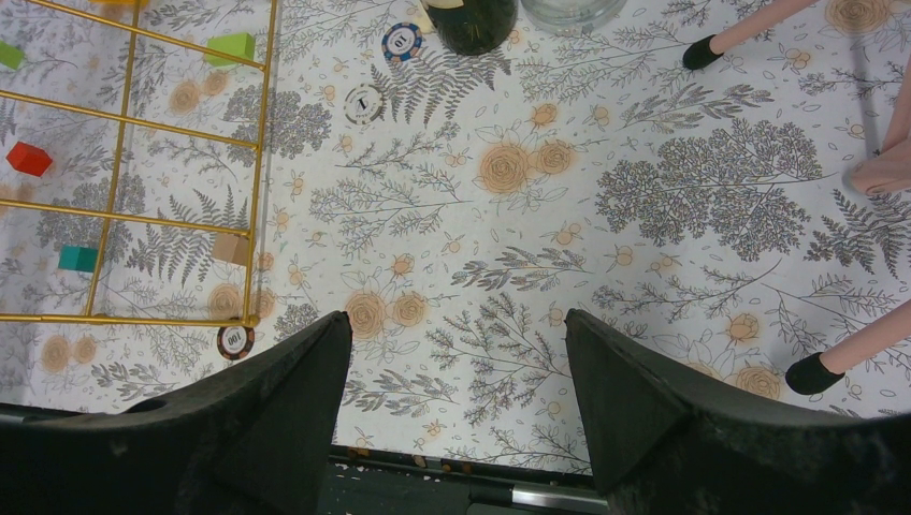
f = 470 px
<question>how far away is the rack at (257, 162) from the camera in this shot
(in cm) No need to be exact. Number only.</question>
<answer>45</answer>
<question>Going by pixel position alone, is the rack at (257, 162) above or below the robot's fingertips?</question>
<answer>above</answer>
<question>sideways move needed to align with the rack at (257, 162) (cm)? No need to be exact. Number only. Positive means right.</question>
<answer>-20</answer>
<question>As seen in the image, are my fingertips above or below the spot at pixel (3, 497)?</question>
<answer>above</answer>
